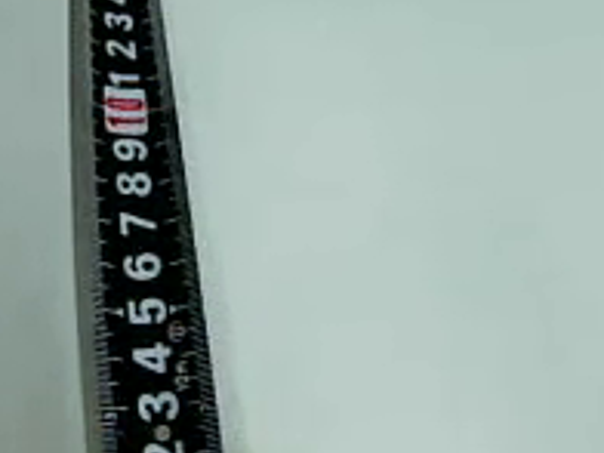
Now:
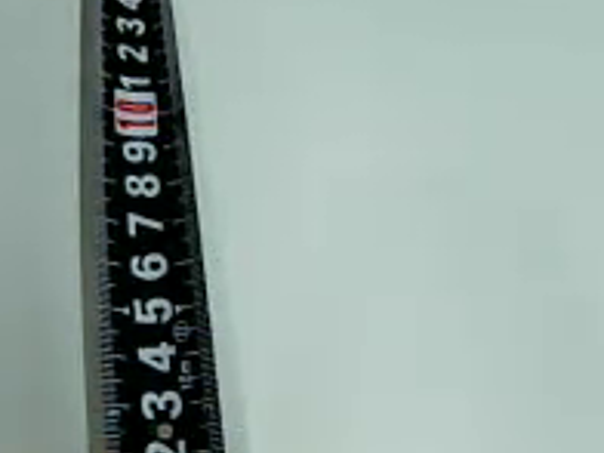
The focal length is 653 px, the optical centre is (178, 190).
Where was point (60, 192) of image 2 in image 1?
[56, 137]
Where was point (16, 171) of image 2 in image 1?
[13, 119]
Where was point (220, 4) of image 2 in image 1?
out of view
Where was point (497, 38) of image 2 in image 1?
out of view
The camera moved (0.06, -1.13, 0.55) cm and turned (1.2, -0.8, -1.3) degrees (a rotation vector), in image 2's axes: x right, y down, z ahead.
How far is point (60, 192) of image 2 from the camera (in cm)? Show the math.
In image 1: (56, 137)
Lens distortion: small
Without the rotation = (56, 137) rotated by (-1.2, 0.8, 1.3) degrees = (67, 148)
Shift in y = 148 - 192 = -44 px
Pixels from centre = 148 - 190 = -42 px
Depth = (focal length · move down - pixels from centre · move ahead) / shift = (653 · (-1.13) - (-42) · 0.55) / (-44) = (-737.89 - (-23.1)) / (-44) = -714.79 / (-44) = 16.2 cm
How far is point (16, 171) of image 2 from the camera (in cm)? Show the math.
In image 1: (13, 119)
Lens distortion: small
Without the rotation = (13, 119) rotated by (-1.2, 0.8, 1.3) degrees = (24, 129)
Shift in y = 129 - 171 = -42 px
Pixels from centre = 129 - 190 = -61 px
Depth = (focal length · move down - pixels from centre · move ahead) / shift = (653 · (-1.13) - (-61) · 0.55) / (-42) = (-737.89 - (-33.55)) / (-42) = -704.34 / (-42) = 16.8 cm
